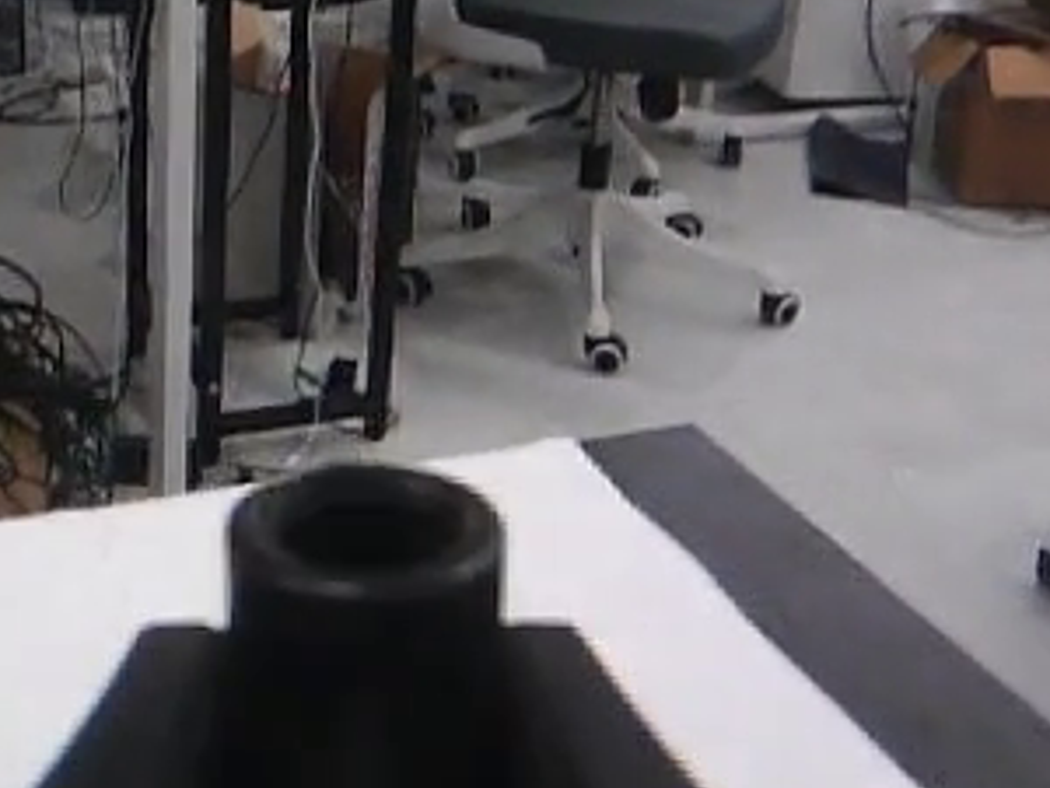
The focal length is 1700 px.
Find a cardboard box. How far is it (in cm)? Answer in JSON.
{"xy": [1013, 96], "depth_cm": 324.8}
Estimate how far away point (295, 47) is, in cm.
249.1
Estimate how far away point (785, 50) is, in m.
3.761
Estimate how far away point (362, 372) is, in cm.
251.5
